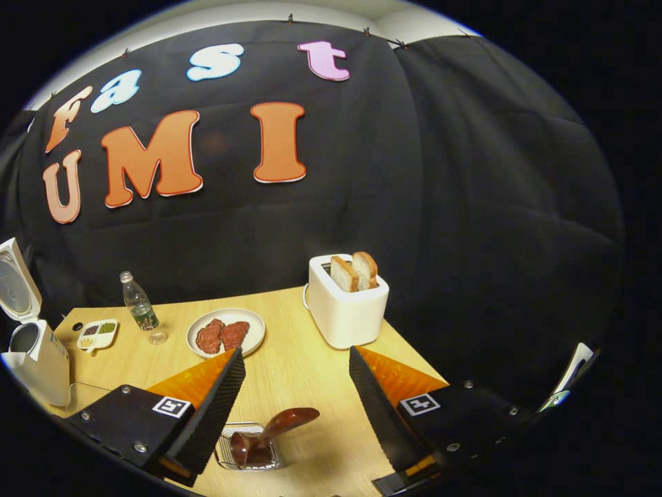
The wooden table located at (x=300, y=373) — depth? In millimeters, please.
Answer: It's roughly 371 mm from the lens.
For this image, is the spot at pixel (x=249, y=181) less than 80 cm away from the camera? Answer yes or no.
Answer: yes
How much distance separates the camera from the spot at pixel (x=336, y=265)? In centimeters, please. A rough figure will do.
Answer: Somewhere near 46 cm.
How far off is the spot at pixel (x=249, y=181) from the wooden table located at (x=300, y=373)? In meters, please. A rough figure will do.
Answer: 0.59 m or so.
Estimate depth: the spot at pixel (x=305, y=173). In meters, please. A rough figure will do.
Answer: I'd estimate 0.66 m.
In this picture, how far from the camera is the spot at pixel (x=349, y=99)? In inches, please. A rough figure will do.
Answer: Maybe 24 in.
